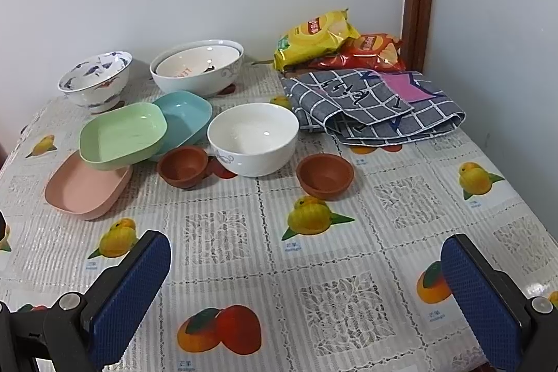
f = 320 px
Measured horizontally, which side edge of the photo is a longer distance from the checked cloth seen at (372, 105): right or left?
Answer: left
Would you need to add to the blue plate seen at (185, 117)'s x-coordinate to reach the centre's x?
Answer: yes
